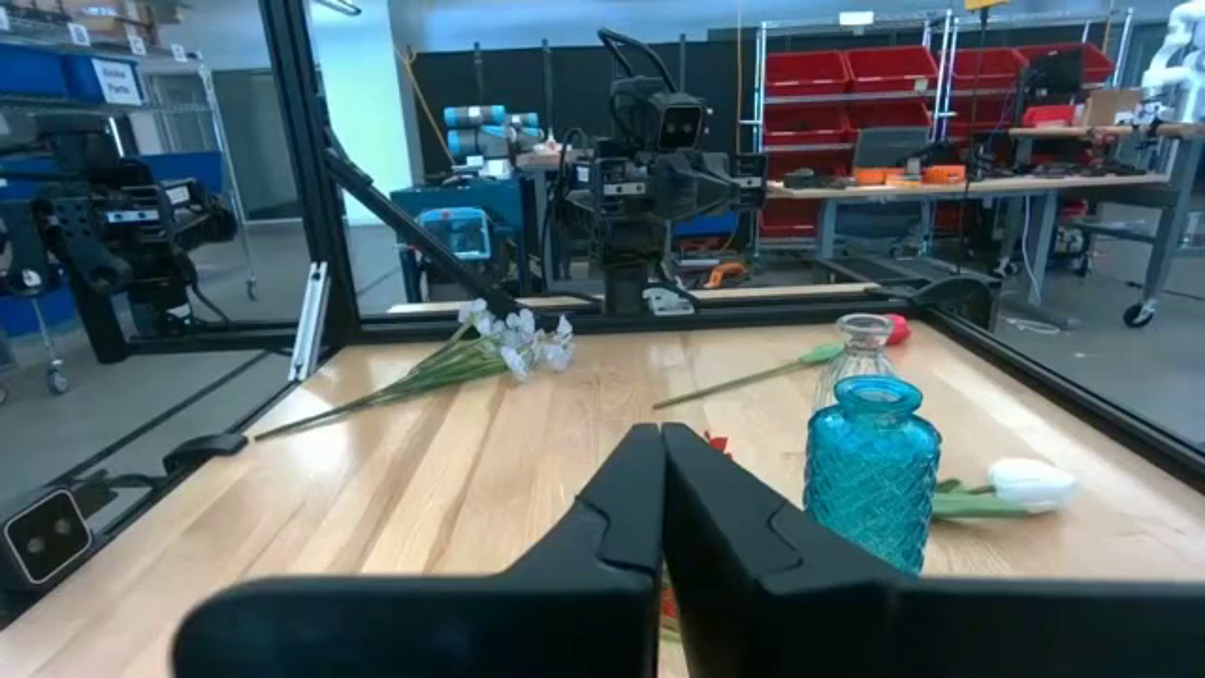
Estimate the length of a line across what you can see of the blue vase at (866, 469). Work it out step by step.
Actual span ≈ 5.1 cm
Edge pixels: (806, 461), (935, 479)
Apparent span = √((935 - 806)² + (479 - 461)²) = 130 px
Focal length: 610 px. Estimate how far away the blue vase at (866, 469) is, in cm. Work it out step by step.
Distance = focal length · actual span / apparent span = 610 · 5.1 / 130 = 23.9 cm
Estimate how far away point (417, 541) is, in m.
0.391
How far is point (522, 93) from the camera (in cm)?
448.9
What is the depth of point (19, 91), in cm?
283.4
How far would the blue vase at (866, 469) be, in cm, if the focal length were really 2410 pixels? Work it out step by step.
Distance = focal length · actual span / apparent span = 2410 · 5.1 / 130 = 94.5 cm
